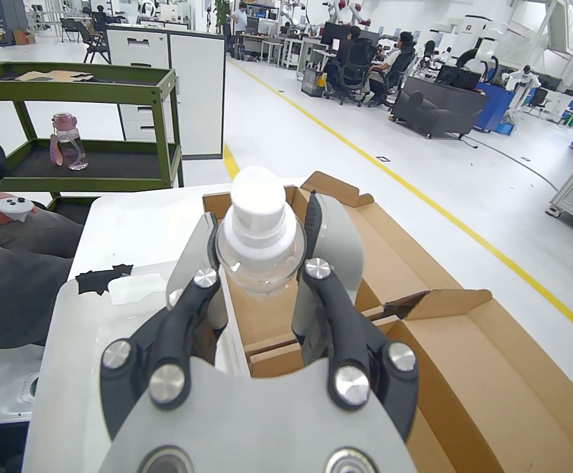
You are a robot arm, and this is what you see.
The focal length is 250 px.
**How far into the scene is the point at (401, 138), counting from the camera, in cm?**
Roughly 309.1 centimetres

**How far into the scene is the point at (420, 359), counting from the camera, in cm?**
Roughly 32.8 centimetres

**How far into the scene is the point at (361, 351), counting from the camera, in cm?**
Roughly 6.9 centimetres

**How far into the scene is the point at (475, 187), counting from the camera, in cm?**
Roughly 231.0 centimetres

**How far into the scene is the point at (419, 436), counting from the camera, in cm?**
Roughly 31.3 centimetres

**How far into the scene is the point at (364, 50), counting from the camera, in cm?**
Roughly 337.4 centimetres

